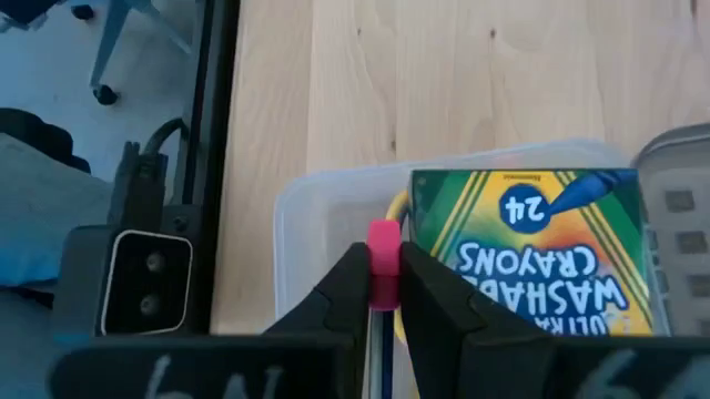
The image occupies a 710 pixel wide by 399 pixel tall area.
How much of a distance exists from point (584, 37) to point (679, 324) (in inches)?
5.18

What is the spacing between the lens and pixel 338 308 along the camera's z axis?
66mm

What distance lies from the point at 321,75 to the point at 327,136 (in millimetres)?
36

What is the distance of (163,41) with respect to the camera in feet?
4.352

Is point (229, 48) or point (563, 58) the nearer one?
point (563, 58)

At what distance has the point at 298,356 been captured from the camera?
0.113ft

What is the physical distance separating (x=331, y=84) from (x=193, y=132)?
85 mm

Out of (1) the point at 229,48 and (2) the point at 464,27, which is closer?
(2) the point at 464,27

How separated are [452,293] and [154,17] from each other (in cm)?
154.7

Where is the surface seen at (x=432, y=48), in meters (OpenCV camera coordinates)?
(0.042, -0.079, 0.187)

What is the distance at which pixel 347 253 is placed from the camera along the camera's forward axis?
0.096m

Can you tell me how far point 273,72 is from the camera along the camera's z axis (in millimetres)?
206

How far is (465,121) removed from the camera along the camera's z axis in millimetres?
176

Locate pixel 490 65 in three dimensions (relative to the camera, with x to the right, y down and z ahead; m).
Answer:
(0.069, -0.067, 0.179)

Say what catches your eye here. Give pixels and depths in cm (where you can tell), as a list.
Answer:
- clear plastic case (332, 211)
- green-yellow crayon box (533, 266): 11.0 cm

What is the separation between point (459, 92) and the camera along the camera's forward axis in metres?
0.179

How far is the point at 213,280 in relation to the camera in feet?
0.633

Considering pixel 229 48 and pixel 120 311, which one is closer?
pixel 120 311
